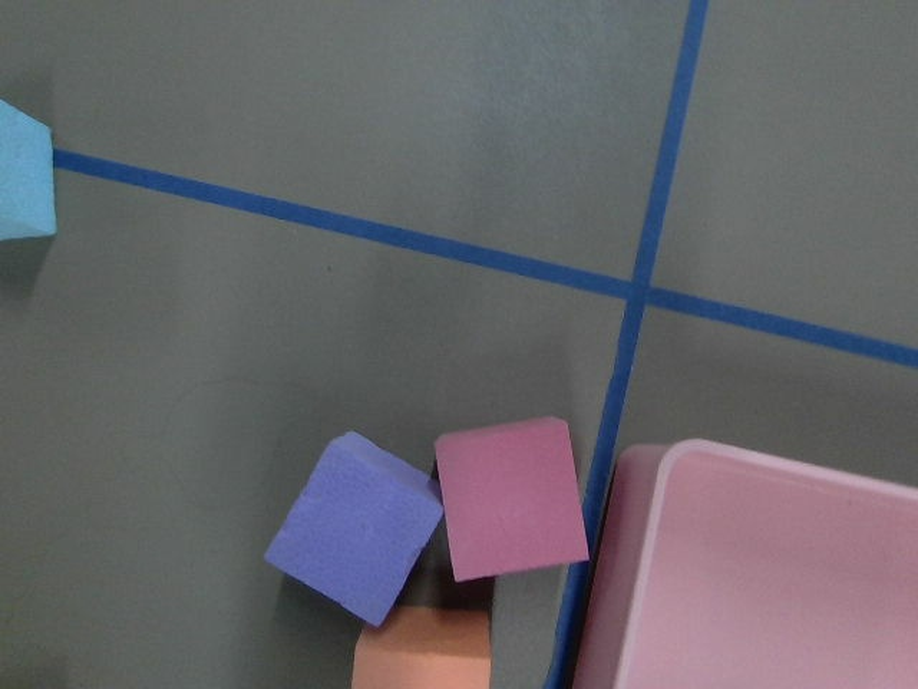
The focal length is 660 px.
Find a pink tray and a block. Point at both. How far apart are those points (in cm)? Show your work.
Pink tray: at (753, 570), depth: about 34.5 cm
Block: at (365, 516), depth: about 29.4 cm
Difference in the image plane: about 20.0 cm
Depth difference = 34.5 - 29.4 = 5.1 cm
Total distance = sqrt(difference in the image plane^2 + depth difference^2) = sqrt(20.0^2 + 5.1^2) = 20.6 cm
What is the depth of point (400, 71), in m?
0.365
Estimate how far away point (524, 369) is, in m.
0.355
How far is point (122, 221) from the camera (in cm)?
36.3
